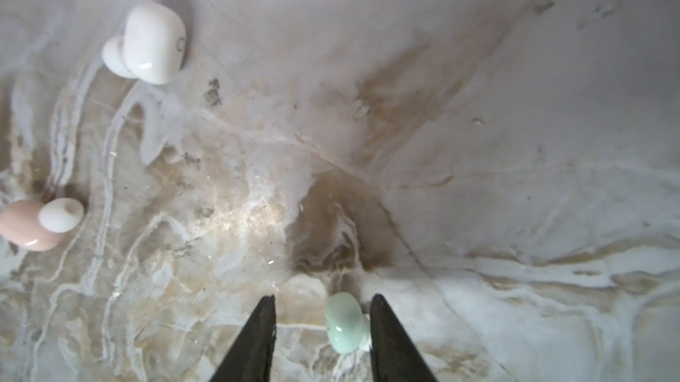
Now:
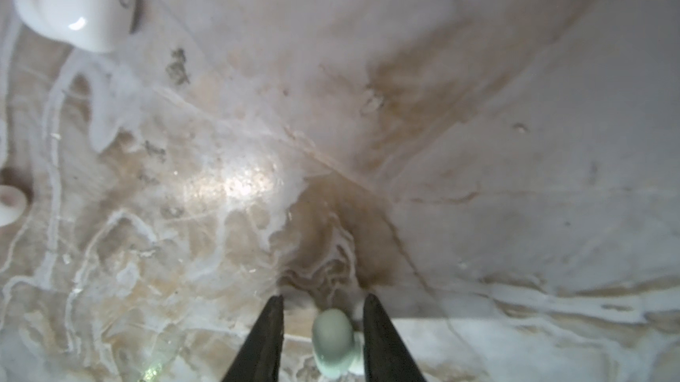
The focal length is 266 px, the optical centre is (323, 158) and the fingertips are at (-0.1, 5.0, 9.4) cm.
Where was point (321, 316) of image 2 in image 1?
[332, 301]
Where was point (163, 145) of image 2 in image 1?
[199, 155]
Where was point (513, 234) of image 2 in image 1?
[487, 211]
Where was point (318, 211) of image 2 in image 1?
[325, 202]
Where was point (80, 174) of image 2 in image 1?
[129, 184]
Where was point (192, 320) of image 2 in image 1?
[217, 316]
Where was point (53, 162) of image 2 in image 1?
[108, 176]
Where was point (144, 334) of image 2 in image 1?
[174, 334]
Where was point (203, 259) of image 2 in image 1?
[228, 254]
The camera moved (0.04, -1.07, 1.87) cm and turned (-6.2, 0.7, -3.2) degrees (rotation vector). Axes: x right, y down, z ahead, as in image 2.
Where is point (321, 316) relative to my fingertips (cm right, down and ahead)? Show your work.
Match in image 1: (332, 301)
Lens distortion: small
Without the rotation = (332, 301) rotated by (6.2, -0.7, 3.2) degrees = (322, 266)
Shift in y = 266 − 316 = -50 px
Pixels from centre = 266 − 158 = 108 px
Depth = (focal length × move down − pixels from centre × move ahead) ÷ shift = (266 × (-1.07) − 108 × 1.87) ÷ (-50) = (-284.62 − 201.96) ÷ (-50) = -486.58 ÷ (-50) = 9.7 cm
Right of the camera ≈ -0.1 cm
Down from the camera ≈ 5.4 cm
From the fingertips = (right, down, depth) − fingertips = (-0.1, 5.4, 9.7) − (-0.1, 5.0, 9.4) = (0.0, 0.4, 0.3) cm
If I closed now, would that point be between the fingertips? yes
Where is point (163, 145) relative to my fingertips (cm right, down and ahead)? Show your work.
Match in image 1: (199, 155)
Lens distortion: small
Without the rotation = (199, 155) rotated by (6.2, -0.7, 3.2) degrees = (195, 119)
Shift in x = 195 − 163 = 32 px
Pixels from centre = 195 − 323 = -128 px
Depth = (focal length × move right − pixels from centre × move ahead) ÷ shift = (266 × 0.04 − (-128) × 1.87) ÷ 32 = (10.64 − (-239.36)) ÷ 32 = 250 ÷ 32 = 7.8 cm
Right of the camera = (x − centre x) × depth ÷ focal length = (163 − 323) × 7.8 ÷ 266 = -4.7 cm
Down from the camera = (y − centre y) × depth ÷ focal length = (145 − 158) × 7.8 ÷ 266 = -0.4 cm
From the fingertips = (right, down, depth) − fingertips = (-4.7, -0.4, 7.8) − (-0.1, 5.0, 9.4) = (-4.6, -5.4, -1.6) cm
If I closed now, would that point be between the fingertips? no
